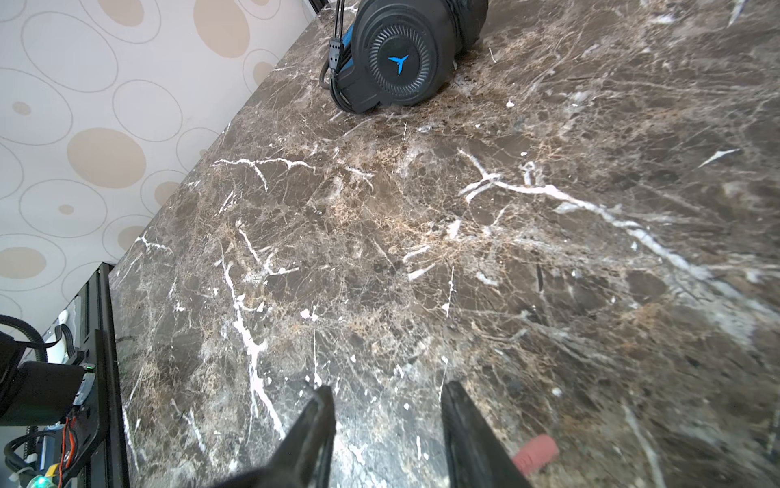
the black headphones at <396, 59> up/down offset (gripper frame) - 11 cm up.
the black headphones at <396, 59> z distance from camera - 25 cm.
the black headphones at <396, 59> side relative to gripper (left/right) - Right.
